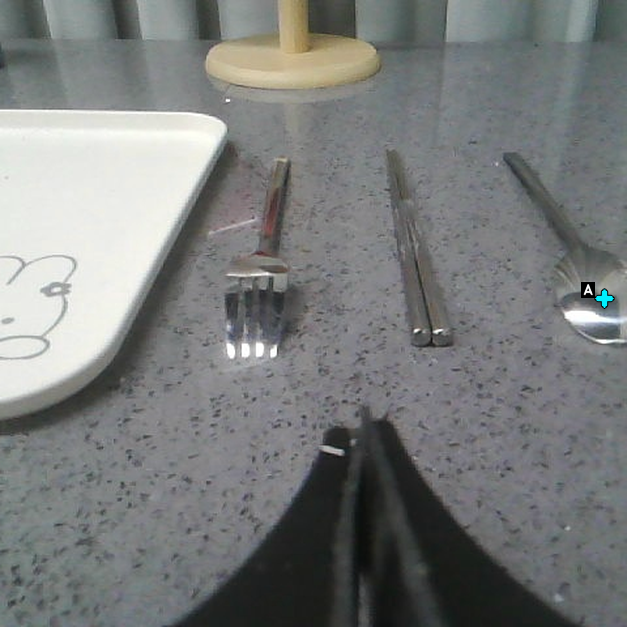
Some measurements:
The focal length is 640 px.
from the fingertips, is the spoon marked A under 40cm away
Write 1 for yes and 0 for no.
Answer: 1
